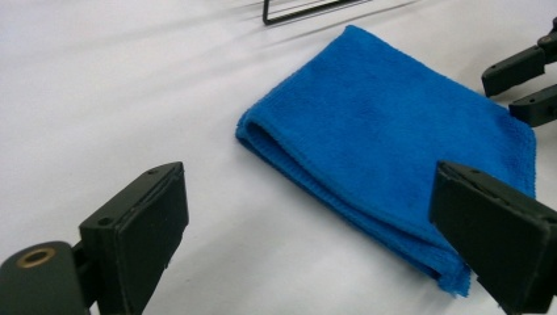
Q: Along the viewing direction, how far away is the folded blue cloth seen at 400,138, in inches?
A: about 7.3 in
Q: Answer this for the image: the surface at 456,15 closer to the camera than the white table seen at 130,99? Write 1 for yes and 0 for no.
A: 0
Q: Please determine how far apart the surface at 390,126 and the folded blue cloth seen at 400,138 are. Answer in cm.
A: about 1.0 cm
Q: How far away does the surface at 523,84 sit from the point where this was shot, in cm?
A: about 25.7 cm
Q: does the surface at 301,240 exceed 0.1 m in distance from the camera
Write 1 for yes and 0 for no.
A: 1
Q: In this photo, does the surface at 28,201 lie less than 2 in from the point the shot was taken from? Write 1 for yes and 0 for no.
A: 0
